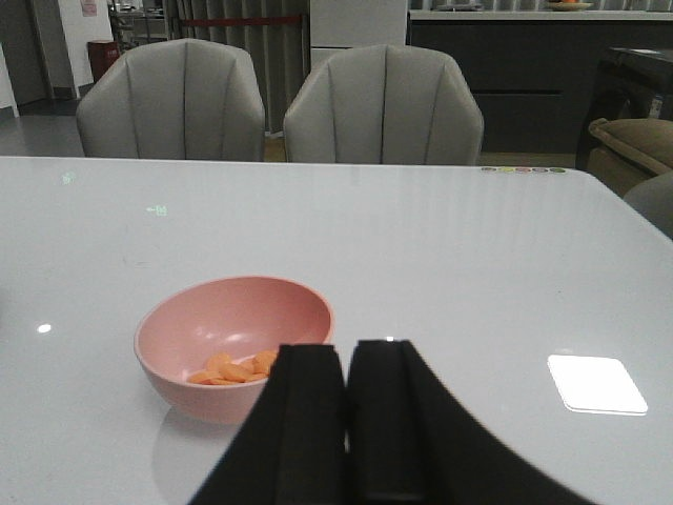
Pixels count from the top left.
<question>How much farther off is the surface at [389, 222] than the surface at [119, 298] in centimetres? Format: JSON</question>
<answer>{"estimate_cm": 17.2}</answer>
